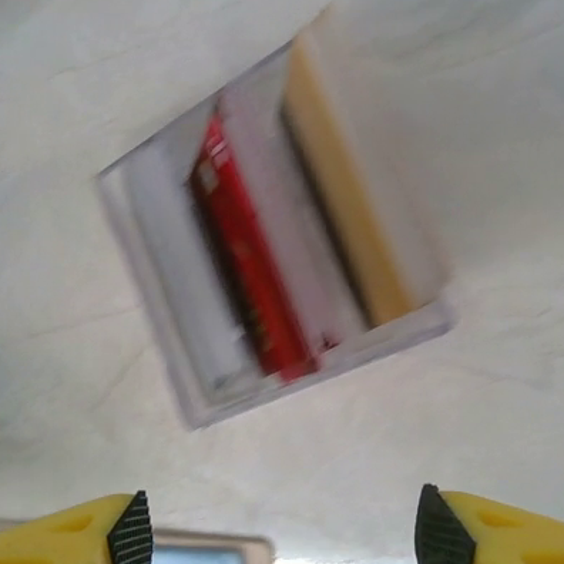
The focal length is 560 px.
Using the gripper's own axes, the move from the fingertips to the gold card at 345,210 is 0.020 m to the right, 0.025 m up and 0.099 m forward.
The straight-line distance between the gripper tips and the red card at 245,274 is 0.113 m.
The distance from the fingertips to the card holder at 167,274 is 0.174 m.
